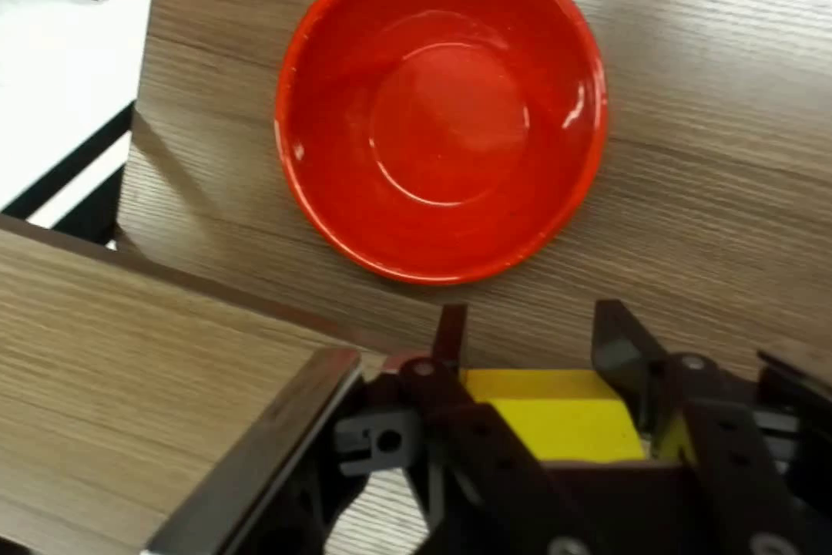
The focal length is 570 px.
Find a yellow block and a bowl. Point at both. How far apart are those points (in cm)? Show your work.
Yellow block: at (564, 411), depth ≈ 14.0 cm
Bowl: at (441, 97), depth ≈ 31.6 cm
Gap in the image plane ≈ 13.8 cm
Depth gap = 31.6 - 14.0 = 17.6 cm
Straight-line distance = √(gap in the image plane² + depth gap²) = √(13.8² + 17.6²) = 22.4 cm
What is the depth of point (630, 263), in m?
0.321
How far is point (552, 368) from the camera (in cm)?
34.0
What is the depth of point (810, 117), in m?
0.291
